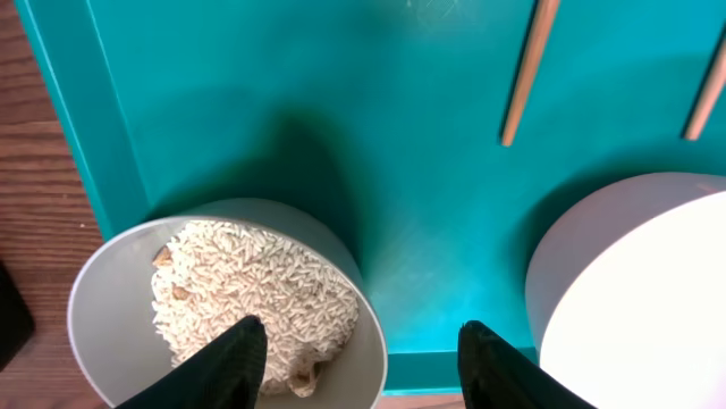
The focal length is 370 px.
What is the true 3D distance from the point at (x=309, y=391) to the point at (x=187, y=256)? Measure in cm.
approximately 8.5 cm
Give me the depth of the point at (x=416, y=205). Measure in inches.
approximately 6.5 in
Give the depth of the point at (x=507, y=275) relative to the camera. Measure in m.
approximately 0.177 m
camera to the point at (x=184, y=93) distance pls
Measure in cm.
approximately 14.9 cm
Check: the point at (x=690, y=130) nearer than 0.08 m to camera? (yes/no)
no
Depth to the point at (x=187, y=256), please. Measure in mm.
approximately 168 mm
